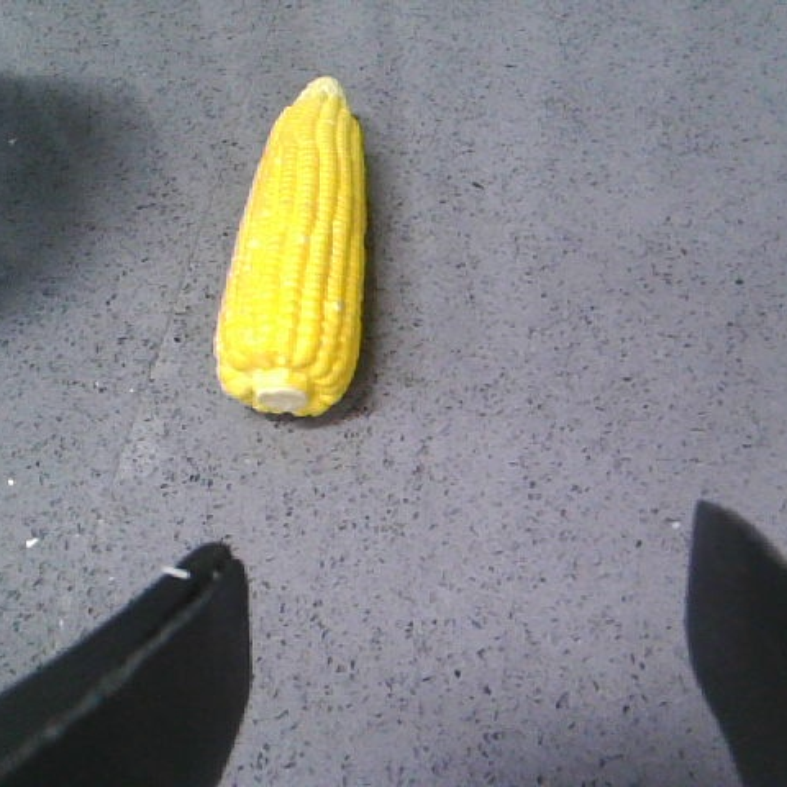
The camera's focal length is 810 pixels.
- the corn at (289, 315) left or right of hand: left
